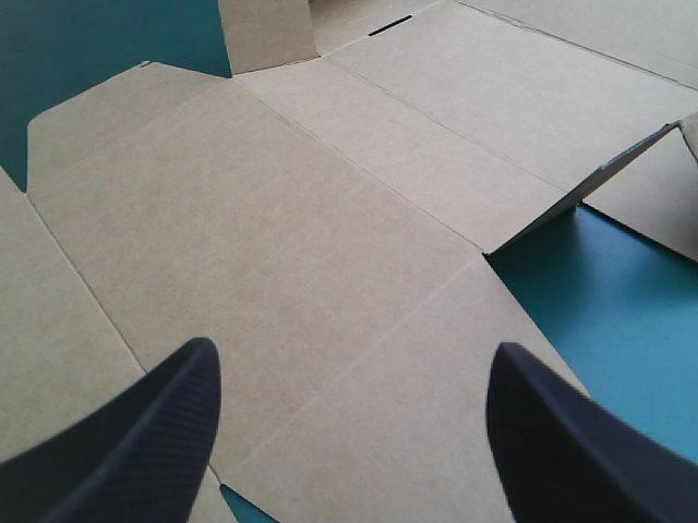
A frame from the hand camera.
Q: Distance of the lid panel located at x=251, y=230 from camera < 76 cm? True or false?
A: True.
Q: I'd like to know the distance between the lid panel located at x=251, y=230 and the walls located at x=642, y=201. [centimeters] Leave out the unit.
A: 26.1
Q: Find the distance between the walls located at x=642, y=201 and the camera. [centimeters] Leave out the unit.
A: 36.3
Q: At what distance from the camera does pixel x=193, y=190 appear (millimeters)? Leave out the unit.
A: 381
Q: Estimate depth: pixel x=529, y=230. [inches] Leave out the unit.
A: 13.6
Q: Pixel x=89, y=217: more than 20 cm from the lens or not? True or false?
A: True.
